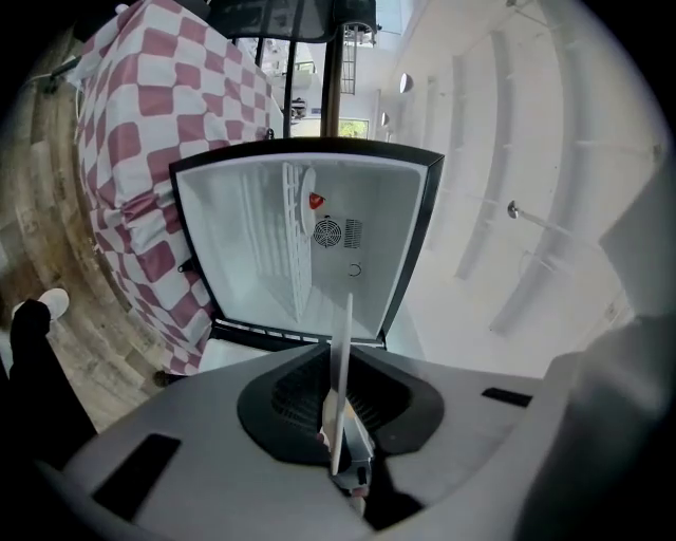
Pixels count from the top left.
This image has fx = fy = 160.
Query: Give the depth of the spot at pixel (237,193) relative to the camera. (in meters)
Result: about 0.359 meters
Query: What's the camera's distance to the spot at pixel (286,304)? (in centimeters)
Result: about 42.9 centimeters
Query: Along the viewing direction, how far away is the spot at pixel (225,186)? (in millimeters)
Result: about 307 millimeters
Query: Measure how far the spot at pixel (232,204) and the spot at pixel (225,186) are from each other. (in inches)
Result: about 2.1 inches
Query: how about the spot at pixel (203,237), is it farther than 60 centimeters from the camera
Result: no
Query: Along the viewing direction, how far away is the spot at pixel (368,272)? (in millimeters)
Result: about 466 millimeters
